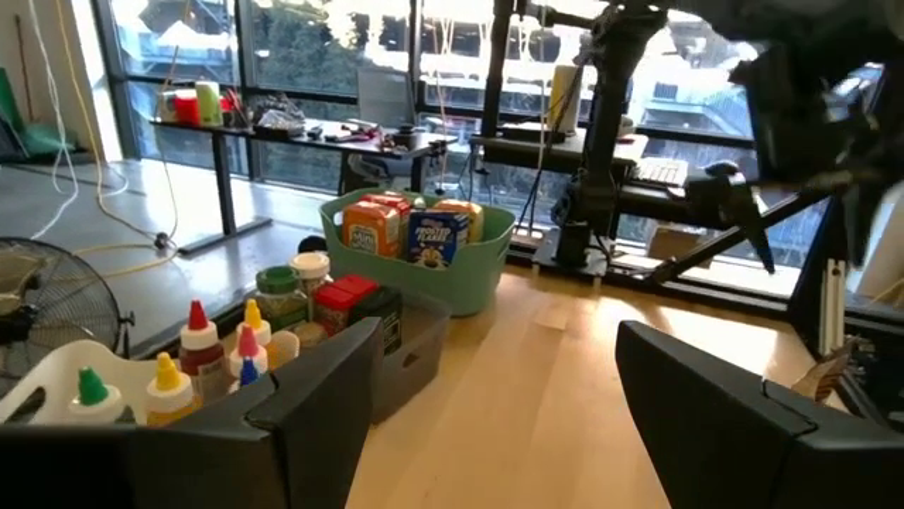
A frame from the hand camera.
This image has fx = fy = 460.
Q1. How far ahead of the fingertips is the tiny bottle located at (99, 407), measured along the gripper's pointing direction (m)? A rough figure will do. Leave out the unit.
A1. 0.15

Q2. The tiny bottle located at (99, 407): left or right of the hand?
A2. left

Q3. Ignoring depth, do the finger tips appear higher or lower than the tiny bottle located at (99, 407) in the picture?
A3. higher

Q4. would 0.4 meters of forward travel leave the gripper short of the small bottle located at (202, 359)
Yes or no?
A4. no

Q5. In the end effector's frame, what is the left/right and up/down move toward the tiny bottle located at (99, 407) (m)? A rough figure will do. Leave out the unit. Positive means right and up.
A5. -0.24, -0.14

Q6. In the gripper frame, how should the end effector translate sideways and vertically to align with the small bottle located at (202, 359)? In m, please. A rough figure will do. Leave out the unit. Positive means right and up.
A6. -0.23, -0.16

